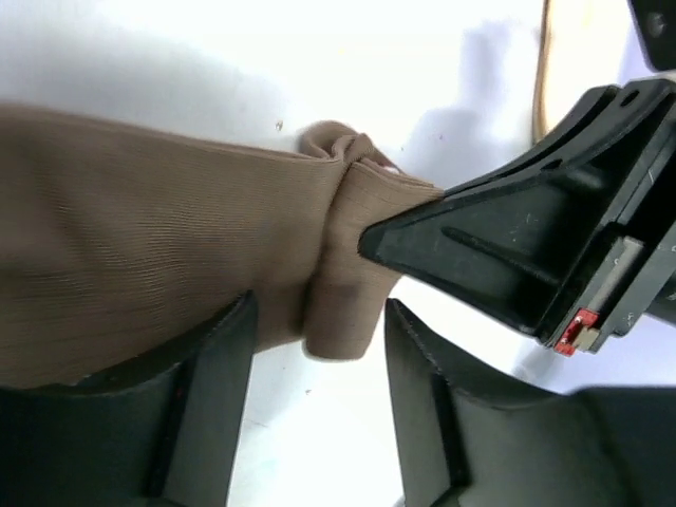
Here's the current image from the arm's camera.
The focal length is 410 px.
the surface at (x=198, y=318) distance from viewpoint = 5.6 in.
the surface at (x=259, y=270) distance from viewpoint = 6.2 in.
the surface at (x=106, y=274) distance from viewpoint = 4.5 in.
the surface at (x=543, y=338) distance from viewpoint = 6.3 in.
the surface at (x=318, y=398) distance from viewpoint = 8.4 in.
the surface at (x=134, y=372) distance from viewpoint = 3.1 in.
